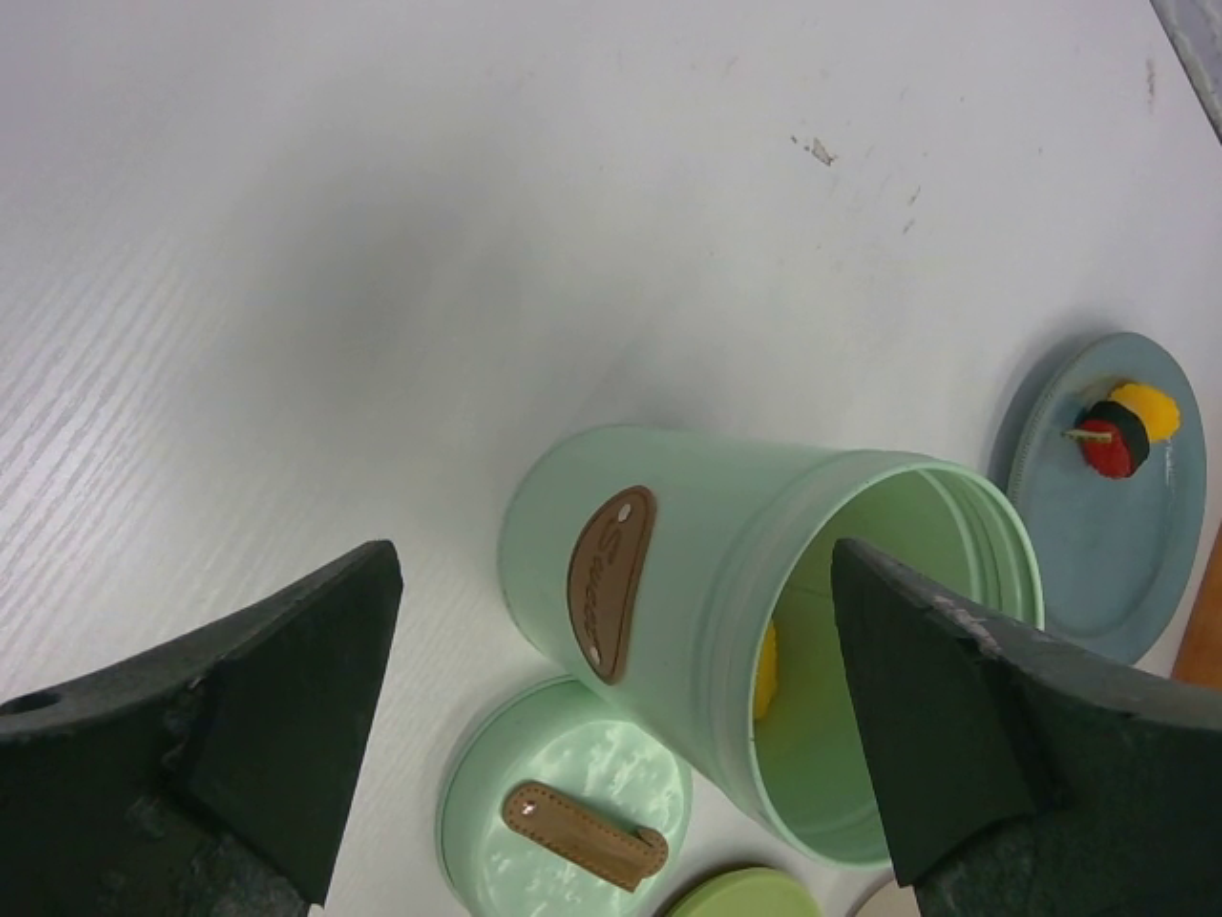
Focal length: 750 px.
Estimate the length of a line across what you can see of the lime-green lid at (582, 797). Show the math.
Actual size ≈ 10.4 cm
Opposite edges: (442, 797), (690, 797)
Apparent size = 690 − 442 = 248 px
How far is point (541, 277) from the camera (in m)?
0.29
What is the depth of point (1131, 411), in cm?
44.2
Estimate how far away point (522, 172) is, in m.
0.28
